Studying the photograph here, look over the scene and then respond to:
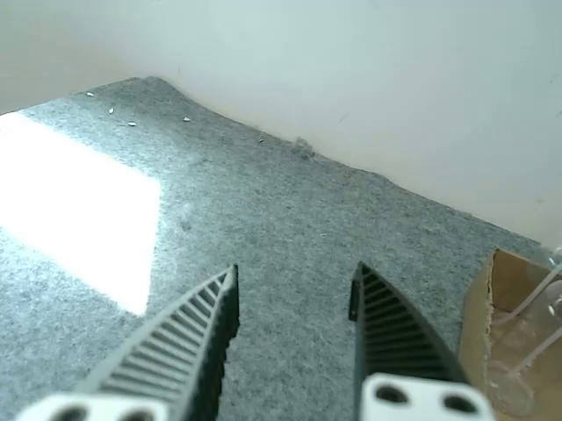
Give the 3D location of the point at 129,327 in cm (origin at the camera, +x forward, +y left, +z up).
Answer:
(26.5, 10.1, -7.7)

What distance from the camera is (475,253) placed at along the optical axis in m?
0.407

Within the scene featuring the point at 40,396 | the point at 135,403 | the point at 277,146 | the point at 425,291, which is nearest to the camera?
the point at 135,403

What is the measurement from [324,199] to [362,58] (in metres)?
0.164

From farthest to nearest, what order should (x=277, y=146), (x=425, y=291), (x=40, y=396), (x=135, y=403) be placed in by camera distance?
1. (x=277, y=146)
2. (x=425, y=291)
3. (x=40, y=396)
4. (x=135, y=403)

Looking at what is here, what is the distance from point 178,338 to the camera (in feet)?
0.313

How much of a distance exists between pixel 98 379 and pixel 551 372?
335 mm

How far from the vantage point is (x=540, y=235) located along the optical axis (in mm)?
449

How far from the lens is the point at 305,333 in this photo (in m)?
0.286

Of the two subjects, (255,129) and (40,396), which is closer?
(40,396)

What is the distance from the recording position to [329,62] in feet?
1.514

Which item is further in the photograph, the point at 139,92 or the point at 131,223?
the point at 139,92

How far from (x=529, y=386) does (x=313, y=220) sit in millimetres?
219

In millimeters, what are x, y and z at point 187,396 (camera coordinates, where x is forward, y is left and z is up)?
(79, 19, -37)

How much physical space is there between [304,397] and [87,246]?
0.203 m

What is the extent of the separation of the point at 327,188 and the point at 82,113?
0.315 meters

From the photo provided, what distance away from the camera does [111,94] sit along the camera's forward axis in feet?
1.785

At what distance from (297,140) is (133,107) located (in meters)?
0.221

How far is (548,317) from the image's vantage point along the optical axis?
32.5 centimetres

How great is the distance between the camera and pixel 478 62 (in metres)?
0.395

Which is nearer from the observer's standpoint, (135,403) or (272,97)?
(135,403)

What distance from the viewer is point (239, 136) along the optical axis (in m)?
0.521

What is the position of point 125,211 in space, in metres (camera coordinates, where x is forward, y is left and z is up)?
(0.359, 0.140, 0.000)
